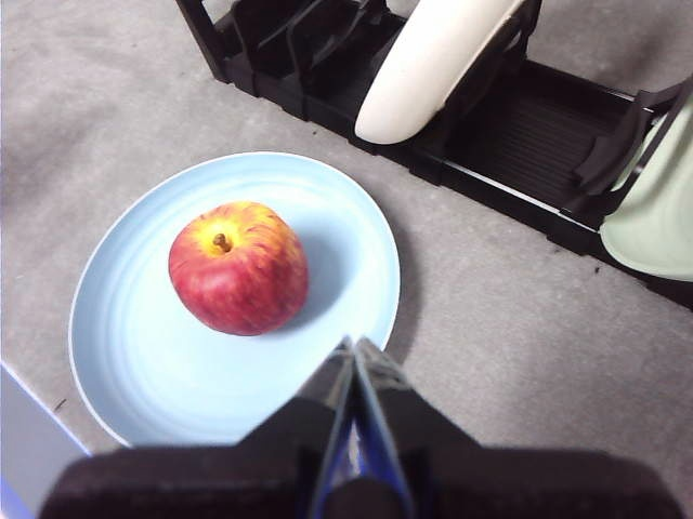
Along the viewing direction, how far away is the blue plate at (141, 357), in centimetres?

29.6 centimetres.

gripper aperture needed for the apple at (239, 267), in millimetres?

68 millimetres.

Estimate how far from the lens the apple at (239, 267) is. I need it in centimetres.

24.3 centimetres.

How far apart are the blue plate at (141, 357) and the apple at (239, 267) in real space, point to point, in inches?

4.1 inches.

